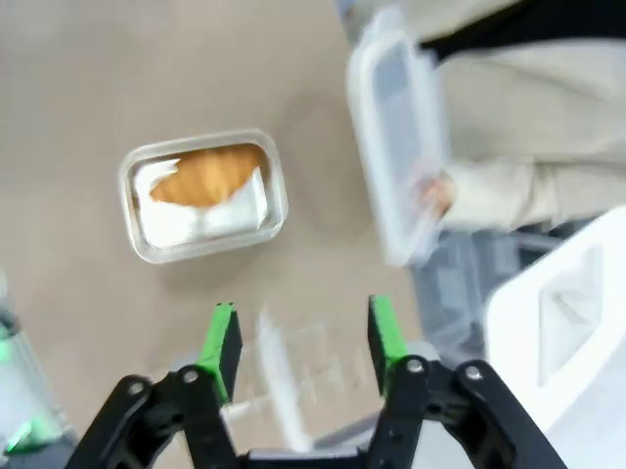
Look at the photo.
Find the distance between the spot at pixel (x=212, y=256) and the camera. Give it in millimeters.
456 mm.
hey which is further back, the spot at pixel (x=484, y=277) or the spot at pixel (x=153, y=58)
The spot at pixel (x=484, y=277).
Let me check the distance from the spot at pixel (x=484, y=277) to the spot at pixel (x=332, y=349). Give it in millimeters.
1484 mm.
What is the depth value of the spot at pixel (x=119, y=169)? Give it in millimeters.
403 mm.
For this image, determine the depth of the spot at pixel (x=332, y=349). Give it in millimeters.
526 mm.
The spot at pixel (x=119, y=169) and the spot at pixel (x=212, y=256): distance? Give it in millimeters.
169 mm.
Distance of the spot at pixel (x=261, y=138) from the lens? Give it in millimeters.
442 mm.
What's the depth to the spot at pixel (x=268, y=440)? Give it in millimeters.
502 mm.
